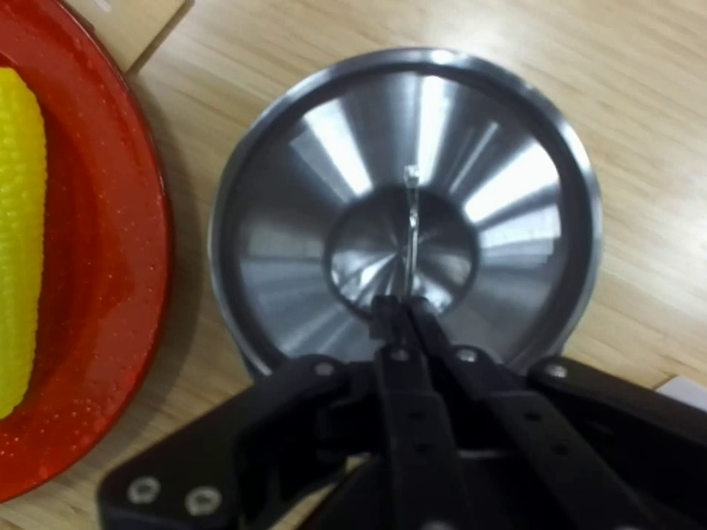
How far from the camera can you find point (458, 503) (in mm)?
75

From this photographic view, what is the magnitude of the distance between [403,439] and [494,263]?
119 millimetres

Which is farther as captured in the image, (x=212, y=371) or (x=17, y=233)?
(x=212, y=371)

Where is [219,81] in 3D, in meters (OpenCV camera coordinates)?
(-0.057, -0.079, 0.228)

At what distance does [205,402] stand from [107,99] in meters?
0.142

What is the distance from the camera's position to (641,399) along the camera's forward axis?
0.377 ft

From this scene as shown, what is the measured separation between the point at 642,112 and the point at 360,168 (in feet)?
0.421

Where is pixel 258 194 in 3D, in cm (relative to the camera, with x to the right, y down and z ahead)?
(-3.5, -2.6, 19.5)

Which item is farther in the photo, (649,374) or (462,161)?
(649,374)

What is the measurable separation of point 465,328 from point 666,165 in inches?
4.69

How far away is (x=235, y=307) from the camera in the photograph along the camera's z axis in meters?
0.195

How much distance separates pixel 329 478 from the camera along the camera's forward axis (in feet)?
0.393

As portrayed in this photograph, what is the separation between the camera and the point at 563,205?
7.58 inches

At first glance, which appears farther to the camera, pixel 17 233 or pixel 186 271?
pixel 186 271

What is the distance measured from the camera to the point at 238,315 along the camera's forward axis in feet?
0.641

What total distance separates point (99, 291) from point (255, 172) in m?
0.101

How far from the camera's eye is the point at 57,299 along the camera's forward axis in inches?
9.61

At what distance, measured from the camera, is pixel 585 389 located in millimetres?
117

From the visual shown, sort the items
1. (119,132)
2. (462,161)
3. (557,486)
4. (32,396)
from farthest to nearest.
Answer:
(32,396), (119,132), (462,161), (557,486)

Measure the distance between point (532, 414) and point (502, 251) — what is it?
105 millimetres

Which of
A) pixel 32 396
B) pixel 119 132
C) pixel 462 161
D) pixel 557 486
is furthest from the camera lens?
pixel 32 396

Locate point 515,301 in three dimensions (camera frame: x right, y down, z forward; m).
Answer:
(0.058, 0.013, 0.200)

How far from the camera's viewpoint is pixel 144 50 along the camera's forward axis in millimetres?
225
